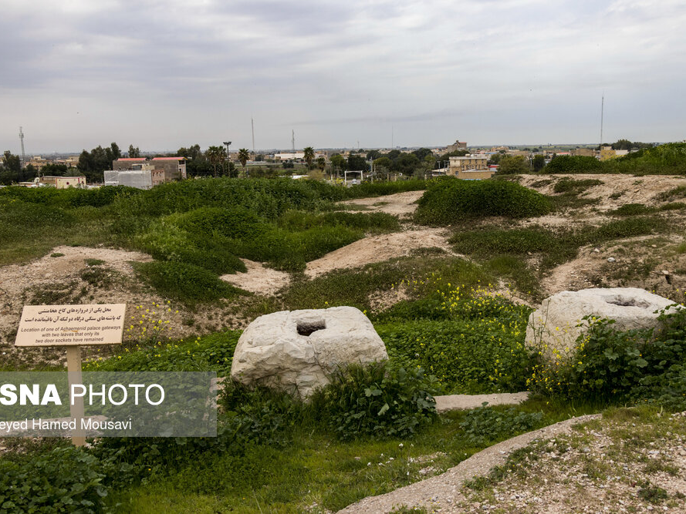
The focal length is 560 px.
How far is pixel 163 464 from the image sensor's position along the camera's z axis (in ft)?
16.2

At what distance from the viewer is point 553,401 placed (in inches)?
231

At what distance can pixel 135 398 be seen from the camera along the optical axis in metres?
5.55

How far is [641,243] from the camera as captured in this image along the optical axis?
1286 cm

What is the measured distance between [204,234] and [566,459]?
12.6 meters

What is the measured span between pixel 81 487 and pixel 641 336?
540 centimetres

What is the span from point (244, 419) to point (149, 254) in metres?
8.73

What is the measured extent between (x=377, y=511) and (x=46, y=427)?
12.7ft

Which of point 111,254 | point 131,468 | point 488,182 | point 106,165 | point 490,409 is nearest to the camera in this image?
point 131,468

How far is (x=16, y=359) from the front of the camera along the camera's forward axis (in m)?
8.78

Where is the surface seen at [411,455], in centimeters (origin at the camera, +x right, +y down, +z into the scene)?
(61, 177, 499)

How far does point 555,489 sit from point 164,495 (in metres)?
3.02

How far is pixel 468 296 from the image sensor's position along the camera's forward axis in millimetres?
10425

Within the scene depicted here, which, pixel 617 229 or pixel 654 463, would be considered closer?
pixel 654 463

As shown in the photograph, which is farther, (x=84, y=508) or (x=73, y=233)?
(x=73, y=233)

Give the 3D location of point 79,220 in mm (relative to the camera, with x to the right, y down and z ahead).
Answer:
(-8491, -1192, 17777)

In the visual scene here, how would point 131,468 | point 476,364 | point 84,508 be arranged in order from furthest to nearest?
point 476,364, point 131,468, point 84,508

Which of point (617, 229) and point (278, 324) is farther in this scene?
point (617, 229)

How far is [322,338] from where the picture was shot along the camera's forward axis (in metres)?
6.21

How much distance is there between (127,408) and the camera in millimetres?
5406

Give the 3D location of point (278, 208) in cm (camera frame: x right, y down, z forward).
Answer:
(-238, -180, 2063)

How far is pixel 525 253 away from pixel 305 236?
20.2 feet

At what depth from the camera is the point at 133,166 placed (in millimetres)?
56262
